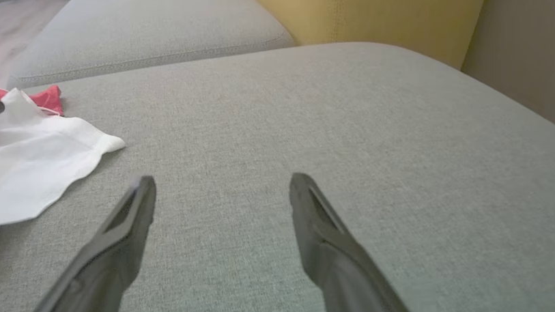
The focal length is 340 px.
Straight-line distance, the surface at column 206, row 145 to the surface at column 485, row 165: 20.3 centimetres.
Out of the surface at column 513, row 108 and the surface at column 206, row 145, the one further from the camera is the surface at column 513, row 108.
The camera sees the surface at column 325, row 178 at a depth of 24.3 centimetres.
Of the surface at column 178, row 194 and the surface at column 263, row 304, the camera is closer to the surface at column 263, row 304.
Between the surface at column 485, row 165 and the surface at column 289, row 268, the one more in the foreground is the surface at column 289, row 268.
